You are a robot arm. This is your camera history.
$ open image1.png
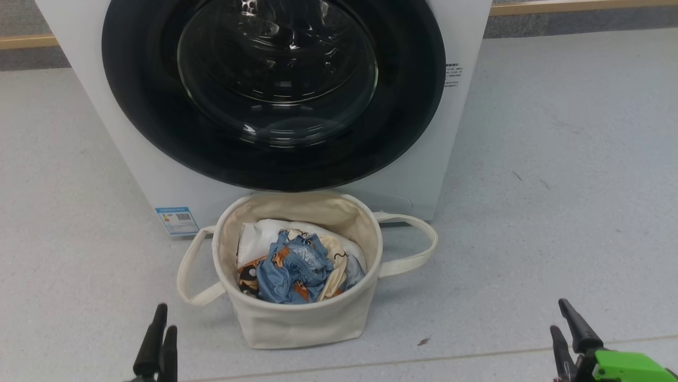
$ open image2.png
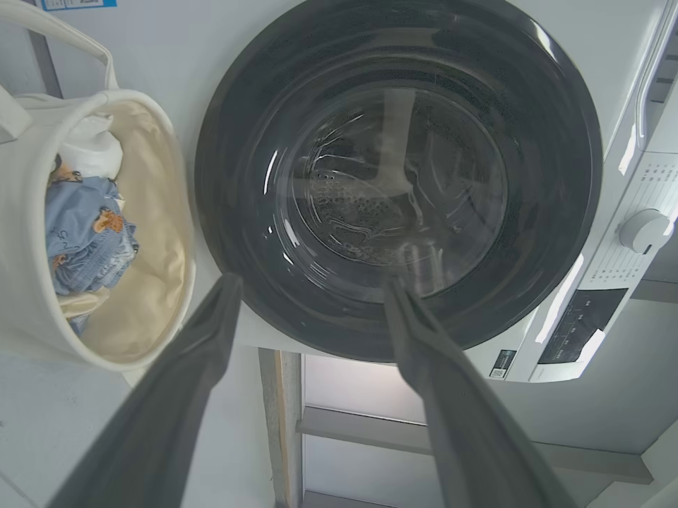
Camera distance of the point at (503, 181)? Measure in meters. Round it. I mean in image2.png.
0.4

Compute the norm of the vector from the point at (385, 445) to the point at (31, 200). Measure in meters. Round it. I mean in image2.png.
2.3

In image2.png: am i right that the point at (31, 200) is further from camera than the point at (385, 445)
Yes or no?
No

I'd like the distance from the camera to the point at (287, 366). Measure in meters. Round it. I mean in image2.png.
1.8

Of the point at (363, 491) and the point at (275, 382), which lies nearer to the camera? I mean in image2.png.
point at (275, 382)

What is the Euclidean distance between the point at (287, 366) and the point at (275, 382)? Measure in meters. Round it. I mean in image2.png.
0.1

